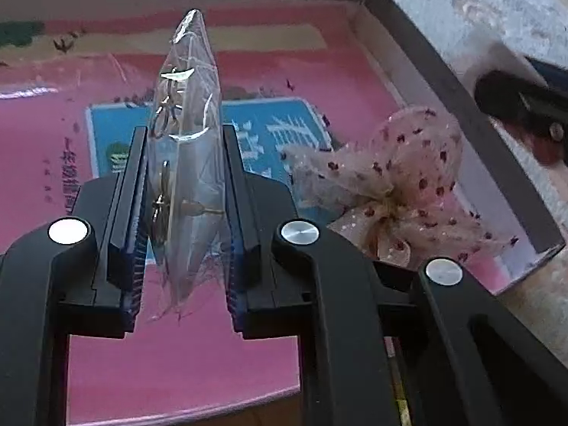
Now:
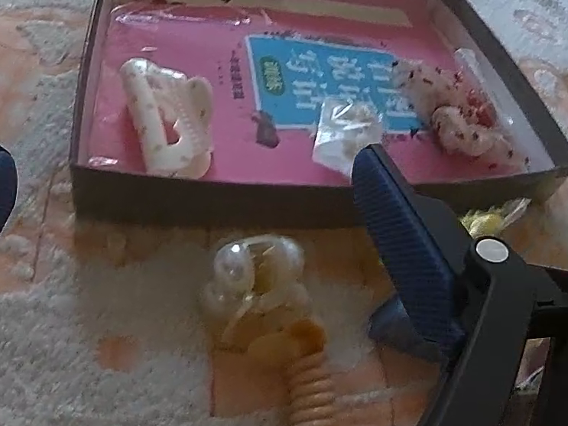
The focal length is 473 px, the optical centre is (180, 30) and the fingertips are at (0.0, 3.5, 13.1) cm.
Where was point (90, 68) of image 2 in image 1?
out of view
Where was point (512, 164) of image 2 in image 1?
[482, 260]
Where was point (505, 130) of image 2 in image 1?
[469, 207]
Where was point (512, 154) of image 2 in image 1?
[480, 244]
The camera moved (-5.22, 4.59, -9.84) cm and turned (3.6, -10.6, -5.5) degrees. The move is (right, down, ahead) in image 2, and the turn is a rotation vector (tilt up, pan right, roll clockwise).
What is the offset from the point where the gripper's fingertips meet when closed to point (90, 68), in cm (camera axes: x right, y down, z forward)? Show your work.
Same point in image 1: out of view, so can't triangulate
Depth by eye ≈ 24.4 cm
Right of the camera = (x - centre x) * depth / focal length = (90 - 180) * 24.4 / 473 = -4.6 cm
Down from the camera = (y - centre y) * depth / focal length = (68 - 30) * 24.4 / 473 = 2.0 cm
Offset = (right, down, depth) - fingertips = (-4.6, 2.0, 24.4) - (0.0, 3.5, 13.1) = (-4.6, -1.5, 11.3) cm
Between the fingers? no
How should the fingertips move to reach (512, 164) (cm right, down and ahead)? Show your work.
Same point in image 1: (482, 260)
Lens distortion: too large to triangulate
Depth by eye ≈ 23.2 cm
Right of the camera ≈ 20.7 cm
Down from the camera ≈ 8.4 cm
Offset = (right, down, depth) - fingertips = (20.7, 8.4, 23.2) - (0.0, 3.5, 13.1) = (20.7, 4.9, 10.1) cm
Between the fingers? no
